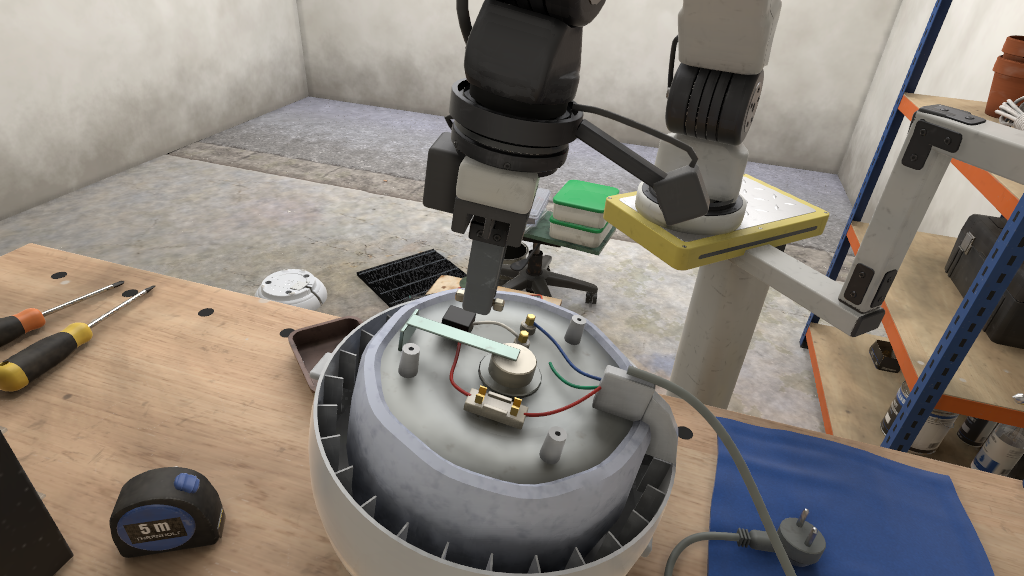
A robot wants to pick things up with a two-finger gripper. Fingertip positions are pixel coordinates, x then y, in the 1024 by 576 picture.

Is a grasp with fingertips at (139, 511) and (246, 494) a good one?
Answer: No

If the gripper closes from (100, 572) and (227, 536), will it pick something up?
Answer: No

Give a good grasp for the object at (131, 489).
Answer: [[100, 520], [224, 503]]

